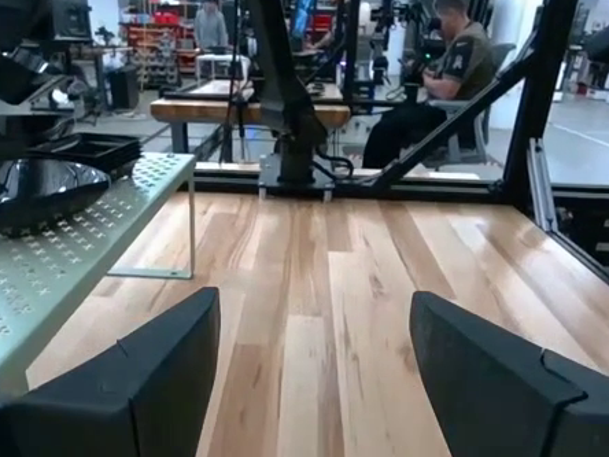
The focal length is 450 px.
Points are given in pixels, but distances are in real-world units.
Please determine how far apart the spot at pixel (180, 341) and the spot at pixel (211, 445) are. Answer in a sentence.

The spot at pixel (211, 445) lies at a distance from the spot at pixel (180, 341) of about 9.8 in.

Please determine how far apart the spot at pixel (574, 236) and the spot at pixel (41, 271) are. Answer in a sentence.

The spot at pixel (41, 271) lies at a distance from the spot at pixel (574, 236) of about 31.9 in.

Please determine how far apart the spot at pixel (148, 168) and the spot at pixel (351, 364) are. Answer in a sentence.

The spot at pixel (351, 364) lies at a distance from the spot at pixel (148, 168) of about 9.7 in.

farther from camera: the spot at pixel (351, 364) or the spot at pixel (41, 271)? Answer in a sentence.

Comparing the spot at pixel (41, 271) and the spot at pixel (351, 364), the more distant object is the spot at pixel (351, 364).

